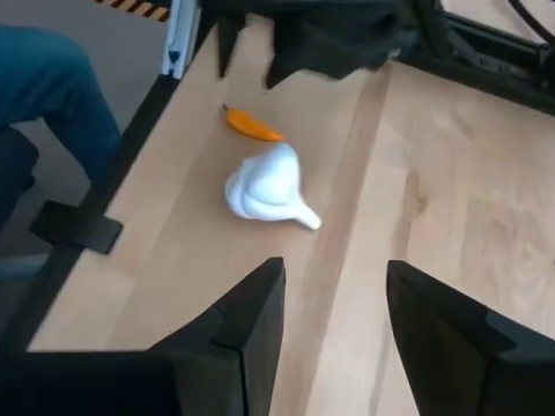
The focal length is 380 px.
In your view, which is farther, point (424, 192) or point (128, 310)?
point (424, 192)

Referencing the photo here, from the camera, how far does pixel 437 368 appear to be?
0.243ft

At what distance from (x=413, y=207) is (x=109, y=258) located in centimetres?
24.1

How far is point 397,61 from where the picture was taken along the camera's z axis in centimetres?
38.0

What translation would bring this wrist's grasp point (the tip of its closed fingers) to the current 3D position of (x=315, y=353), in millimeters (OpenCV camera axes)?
(9, 83, 154)

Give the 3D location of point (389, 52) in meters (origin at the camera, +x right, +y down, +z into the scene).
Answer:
(0.057, -0.079, 0.188)

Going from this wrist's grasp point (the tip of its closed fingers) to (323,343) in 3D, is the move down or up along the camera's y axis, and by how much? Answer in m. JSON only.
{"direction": "down", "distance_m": 0.077}

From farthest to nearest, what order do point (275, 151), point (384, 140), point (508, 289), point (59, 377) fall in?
1. point (384, 140)
2. point (508, 289)
3. point (275, 151)
4. point (59, 377)

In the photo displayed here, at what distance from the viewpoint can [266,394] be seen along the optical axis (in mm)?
86

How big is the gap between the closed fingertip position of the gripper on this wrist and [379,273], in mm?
194

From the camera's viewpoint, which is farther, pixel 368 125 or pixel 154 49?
pixel 154 49

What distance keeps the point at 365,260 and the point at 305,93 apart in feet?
0.55

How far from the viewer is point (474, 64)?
35.7cm

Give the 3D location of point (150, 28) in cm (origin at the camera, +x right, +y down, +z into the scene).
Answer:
(-44.9, -64.2, 137.3)

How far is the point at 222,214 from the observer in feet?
0.97

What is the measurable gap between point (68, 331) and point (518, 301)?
333mm

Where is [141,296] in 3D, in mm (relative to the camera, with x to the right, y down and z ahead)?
(-94, 61, 268)

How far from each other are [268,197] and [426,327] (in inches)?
7.26

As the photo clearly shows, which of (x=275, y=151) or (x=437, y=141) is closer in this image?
(x=275, y=151)

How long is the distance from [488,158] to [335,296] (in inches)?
7.95

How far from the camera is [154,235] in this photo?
0.29 m

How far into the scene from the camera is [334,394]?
0.25 meters

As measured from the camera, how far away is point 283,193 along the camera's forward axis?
26.0cm

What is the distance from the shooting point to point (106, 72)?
127.5 centimetres

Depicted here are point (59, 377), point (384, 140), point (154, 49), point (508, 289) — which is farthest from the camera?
point (154, 49)

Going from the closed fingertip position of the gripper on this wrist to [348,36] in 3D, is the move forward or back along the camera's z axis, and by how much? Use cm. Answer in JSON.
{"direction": "forward", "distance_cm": 6.9}

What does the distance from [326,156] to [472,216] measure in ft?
0.45
